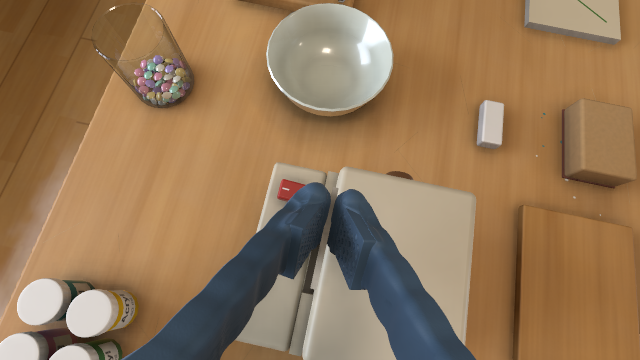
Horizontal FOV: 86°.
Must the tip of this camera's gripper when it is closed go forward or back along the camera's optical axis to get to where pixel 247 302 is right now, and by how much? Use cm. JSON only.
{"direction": "back", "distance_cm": 7.0}

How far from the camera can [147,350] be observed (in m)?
0.076

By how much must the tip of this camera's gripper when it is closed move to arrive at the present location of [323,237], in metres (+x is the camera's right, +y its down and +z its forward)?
(-0.003, 0.011, -0.010)

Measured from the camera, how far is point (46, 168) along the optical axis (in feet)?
3.811

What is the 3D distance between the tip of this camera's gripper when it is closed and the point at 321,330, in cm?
9.6

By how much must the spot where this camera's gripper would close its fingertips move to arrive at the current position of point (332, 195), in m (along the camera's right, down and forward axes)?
(0.002, -0.009, -0.004)

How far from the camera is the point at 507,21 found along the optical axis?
461 millimetres

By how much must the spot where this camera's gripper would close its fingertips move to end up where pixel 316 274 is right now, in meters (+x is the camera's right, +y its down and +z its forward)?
(-0.006, 0.027, -0.016)

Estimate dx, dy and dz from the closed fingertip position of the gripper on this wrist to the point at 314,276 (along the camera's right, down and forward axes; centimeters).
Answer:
(-0.7, 2.8, -1.6)

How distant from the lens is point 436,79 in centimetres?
43.0

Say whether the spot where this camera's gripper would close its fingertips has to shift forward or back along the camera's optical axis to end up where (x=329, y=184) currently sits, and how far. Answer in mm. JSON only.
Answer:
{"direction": "forward", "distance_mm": 105}

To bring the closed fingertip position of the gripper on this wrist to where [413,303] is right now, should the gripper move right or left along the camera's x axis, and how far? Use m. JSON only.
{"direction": "right", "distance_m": 0.025}

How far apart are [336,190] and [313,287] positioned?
48 mm

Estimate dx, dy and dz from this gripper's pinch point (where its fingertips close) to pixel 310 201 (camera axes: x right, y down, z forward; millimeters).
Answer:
(-9, -7, -22)

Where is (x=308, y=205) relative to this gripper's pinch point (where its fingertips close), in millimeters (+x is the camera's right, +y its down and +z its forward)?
(-10, -6, -24)

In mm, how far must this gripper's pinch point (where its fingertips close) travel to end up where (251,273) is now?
74

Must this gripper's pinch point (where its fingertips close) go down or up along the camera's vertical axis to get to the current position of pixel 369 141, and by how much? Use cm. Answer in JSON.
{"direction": "up", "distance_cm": 6.2}

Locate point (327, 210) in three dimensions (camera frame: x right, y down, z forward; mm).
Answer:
(4, 15, 164)
